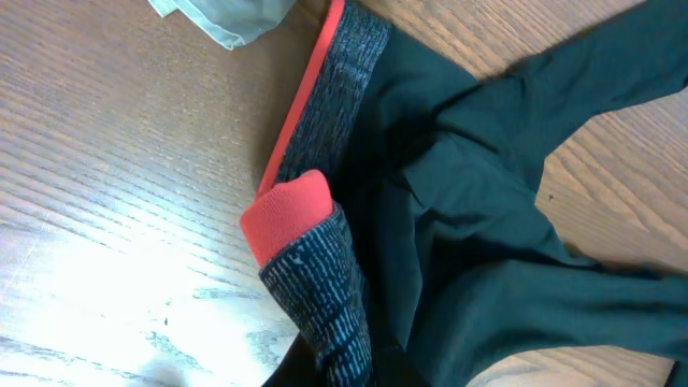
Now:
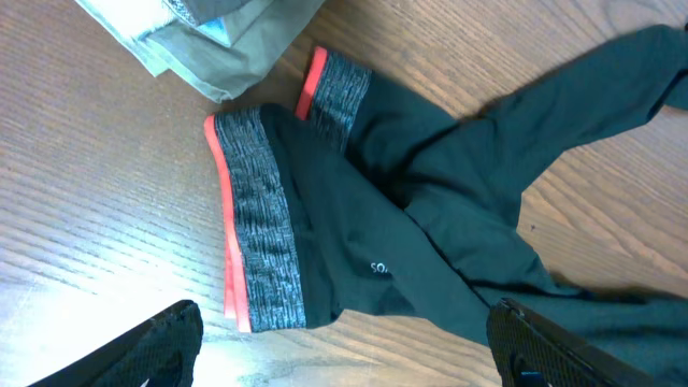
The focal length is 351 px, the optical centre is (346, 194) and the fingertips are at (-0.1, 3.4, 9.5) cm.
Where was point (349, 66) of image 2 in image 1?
[368, 17]
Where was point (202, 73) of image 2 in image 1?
[213, 15]
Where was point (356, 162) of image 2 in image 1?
[370, 123]
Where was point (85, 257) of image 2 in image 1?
[92, 206]
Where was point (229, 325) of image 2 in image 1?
[239, 282]
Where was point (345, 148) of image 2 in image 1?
[359, 107]
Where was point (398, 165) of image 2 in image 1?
[415, 127]
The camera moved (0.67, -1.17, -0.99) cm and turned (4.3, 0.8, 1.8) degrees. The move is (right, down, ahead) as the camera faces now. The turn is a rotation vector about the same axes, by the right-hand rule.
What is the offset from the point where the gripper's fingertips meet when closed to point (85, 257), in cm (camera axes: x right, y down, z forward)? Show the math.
In image 1: (92, 206)
Lens distortion: small, but there's too little parallax to triangulate reliably
Depth by eye ≈ 21.9 cm
Right of the camera ≈ -16.6 cm
Down from the camera ≈ 4.0 cm
Offset = (right, down, depth) - fingertips = (-16.6, 4.0, 21.9) - (-0.1, 3.4, 9.5) = (-16.5, 0.6, 12.4) cm
Between the fingers? no
